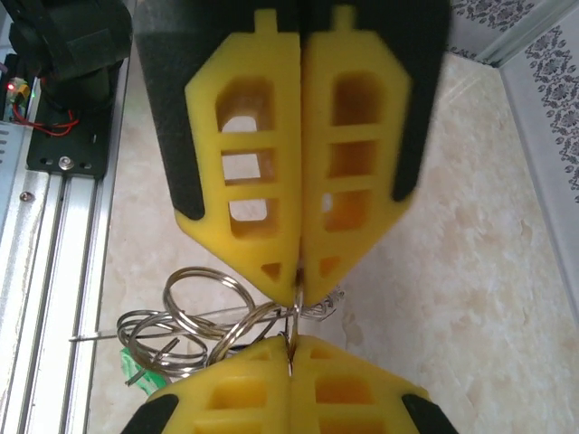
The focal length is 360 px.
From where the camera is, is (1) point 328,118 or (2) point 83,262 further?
(2) point 83,262

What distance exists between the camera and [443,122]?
623 mm

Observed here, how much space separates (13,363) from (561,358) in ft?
2.317

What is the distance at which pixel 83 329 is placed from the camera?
328 mm

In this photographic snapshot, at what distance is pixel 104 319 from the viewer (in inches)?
13.28

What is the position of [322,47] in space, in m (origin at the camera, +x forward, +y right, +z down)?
(0.062, 0.006, -0.030)

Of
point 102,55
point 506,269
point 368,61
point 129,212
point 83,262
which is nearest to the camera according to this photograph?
point 368,61

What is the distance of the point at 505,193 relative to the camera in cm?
62.4

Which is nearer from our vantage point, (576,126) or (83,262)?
(83,262)

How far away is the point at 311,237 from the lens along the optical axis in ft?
0.264

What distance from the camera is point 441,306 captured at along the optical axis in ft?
1.610

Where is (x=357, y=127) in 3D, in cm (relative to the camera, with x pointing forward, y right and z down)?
(7.0, 1.3, -1.8)

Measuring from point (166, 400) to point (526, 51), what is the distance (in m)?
0.936

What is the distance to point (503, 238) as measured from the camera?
0.584m

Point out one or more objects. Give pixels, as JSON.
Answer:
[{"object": "green tag", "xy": [136, 366]}]

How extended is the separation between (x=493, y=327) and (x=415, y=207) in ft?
0.680

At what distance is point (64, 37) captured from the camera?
0.279 meters
